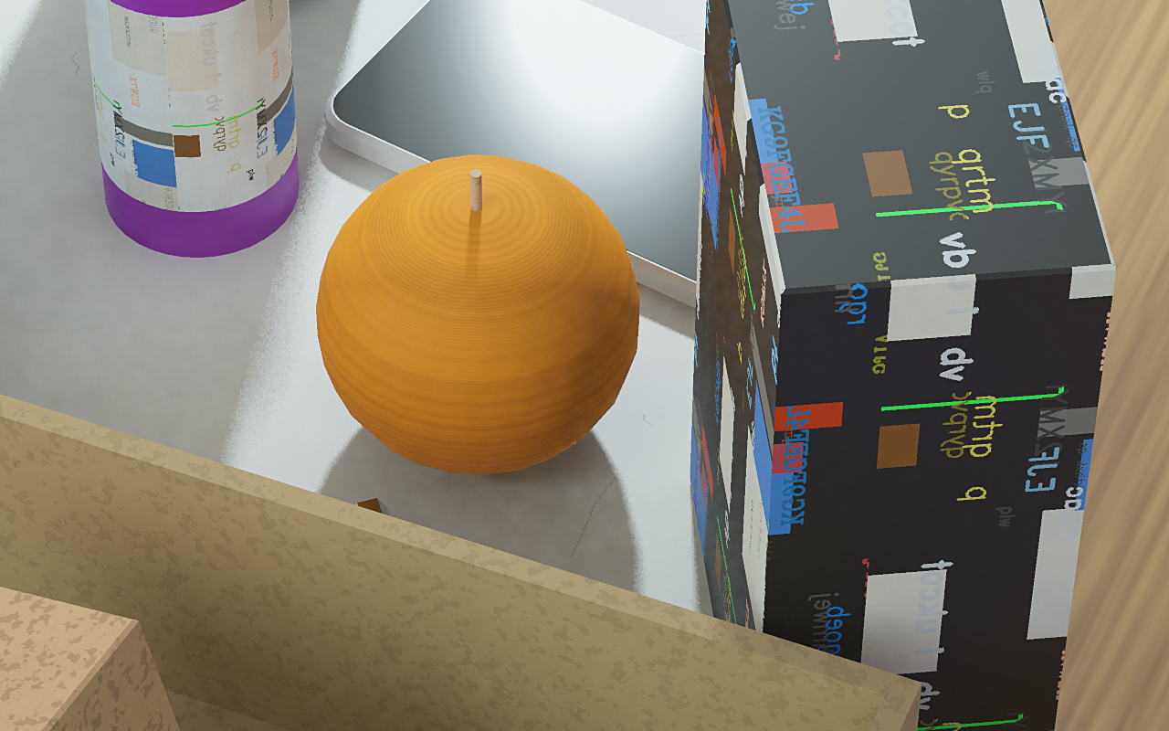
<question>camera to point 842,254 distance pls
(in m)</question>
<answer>Maybe 0.780 metres.</answer>
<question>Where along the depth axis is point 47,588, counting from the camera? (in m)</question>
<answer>0.905 metres.</answer>
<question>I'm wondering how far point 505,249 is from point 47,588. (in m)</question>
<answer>Looks like 0.120 metres.</answer>
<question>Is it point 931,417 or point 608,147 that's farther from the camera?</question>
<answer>Probably point 608,147.</answer>
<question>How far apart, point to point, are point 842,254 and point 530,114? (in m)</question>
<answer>Looks like 0.260 metres.</answer>
